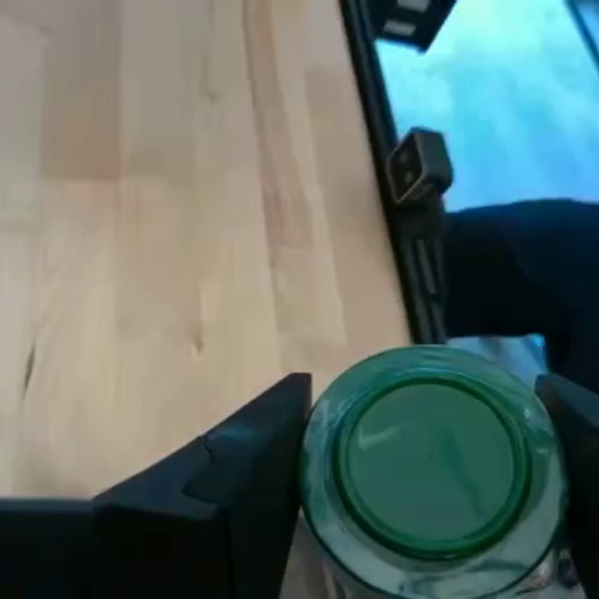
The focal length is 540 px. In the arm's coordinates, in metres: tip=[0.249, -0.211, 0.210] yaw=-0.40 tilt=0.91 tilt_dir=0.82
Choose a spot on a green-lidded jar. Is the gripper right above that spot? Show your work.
Green-lidded jar: at (433, 473)
Going straight down, the gripper lands at: (412, 398)
Offset right in the image ≈ -0.009 m (as if seen from straight overhead; perspective puts the point's pixel right of the landing spot)
Offset up in the image ≈ -0.019 m
Image right, in the arm's axes = (cos(yaw), sin(yaw)) = (cos(-0.40), sin(-0.40)) = (0.921, -0.389)
Image up, in the arm's axes = (-sin(yaw), cos(yaw)) = (0.389, 0.921)
Move = offset right × image right + offset up × image up = -0.009 × (0.921, -0.389) + (-0.019) × (0.389, 0.921) = (-0.016, -0.014) m
Target = tip + move = (0.249, -0.211) + (-0.016, -0.014) = (0.233, -0.225) m
Distance to move = √((-0.016)² + (-0.014)²) = 0.021 m
Lined up (within 0.02 m)? 0.021 ≥ 0.02, so no
